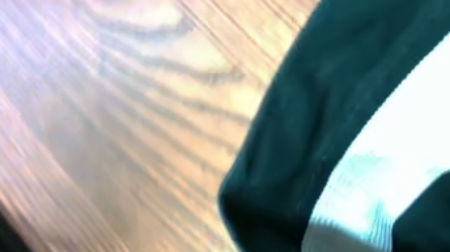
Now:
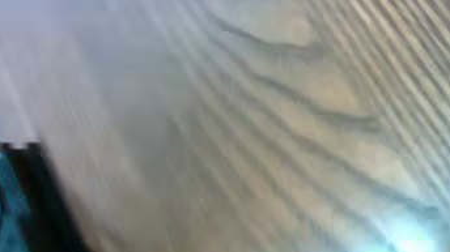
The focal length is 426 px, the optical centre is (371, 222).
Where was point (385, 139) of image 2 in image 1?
[248, 82]
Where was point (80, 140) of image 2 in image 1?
[11, 161]
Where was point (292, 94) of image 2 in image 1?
[174, 67]
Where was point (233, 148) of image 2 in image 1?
[141, 126]
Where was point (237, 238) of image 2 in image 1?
[161, 202]
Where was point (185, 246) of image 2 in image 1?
[122, 225]
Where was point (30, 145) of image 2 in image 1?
out of view
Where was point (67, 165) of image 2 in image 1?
[4, 188]
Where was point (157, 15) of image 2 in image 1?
[54, 29]
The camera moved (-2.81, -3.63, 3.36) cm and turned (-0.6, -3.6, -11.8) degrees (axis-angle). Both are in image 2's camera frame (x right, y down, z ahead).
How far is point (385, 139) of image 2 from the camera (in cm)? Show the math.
In image 1: (248, 82)
Lens distortion: small
Without the rotation = (248, 82) rotated by (0.6, 3.6, 11.8) degrees = (307, 60)
Disparity in y = 60 - 139 = -79 px
Pixels from centre = 60 - 222 = -162 px
Depth = (focal length × move down - pixels from centre × move ahead) / disparity = (426 × (-3.63) - (-162) × 3.36) / (-79) = (-1546.38 - (-544.32)) / (-79) = -1002.06 / (-79) = 12.7 cm
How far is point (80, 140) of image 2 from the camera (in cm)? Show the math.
In image 1: (11, 161)
Lens distortion: too large to triangulate
Estimated depth ≈ 23.5 cm
